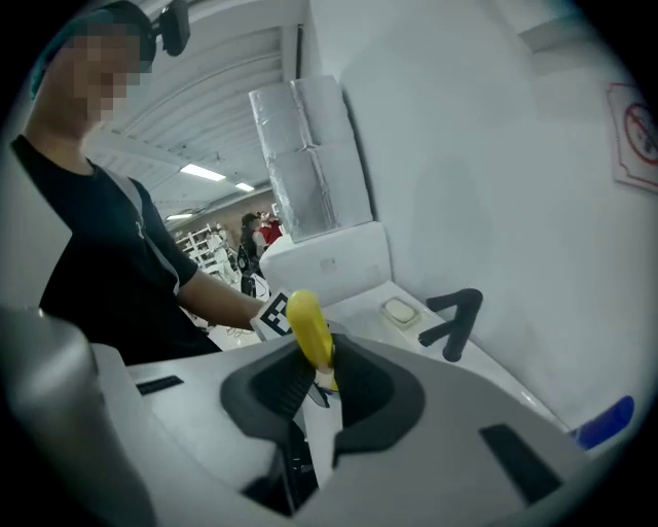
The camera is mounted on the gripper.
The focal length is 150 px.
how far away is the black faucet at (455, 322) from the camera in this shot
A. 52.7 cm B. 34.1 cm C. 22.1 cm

C

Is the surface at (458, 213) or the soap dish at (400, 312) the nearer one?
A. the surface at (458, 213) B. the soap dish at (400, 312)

A

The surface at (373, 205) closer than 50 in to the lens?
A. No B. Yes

B

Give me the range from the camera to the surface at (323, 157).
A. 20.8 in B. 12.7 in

A

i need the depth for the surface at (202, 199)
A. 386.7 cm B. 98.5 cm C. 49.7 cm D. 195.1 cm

A

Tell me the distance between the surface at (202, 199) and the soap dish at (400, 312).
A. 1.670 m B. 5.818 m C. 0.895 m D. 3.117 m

B

